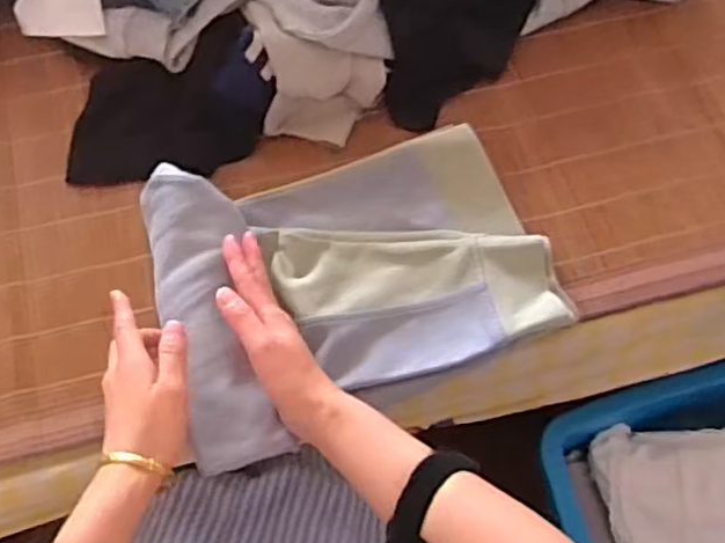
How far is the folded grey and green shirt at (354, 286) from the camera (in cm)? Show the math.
Endpoints: (157, 318), (524, 227)
Real size: about 30.1 cm
Size in pixels = sqrt((524 - 157)^2 + (318 - 227)^2) = 378 px
Focal length: about 750 px
Depth = focal length * real size / size in pixels = 750 * 30.1 / 378 = 59.7 cm
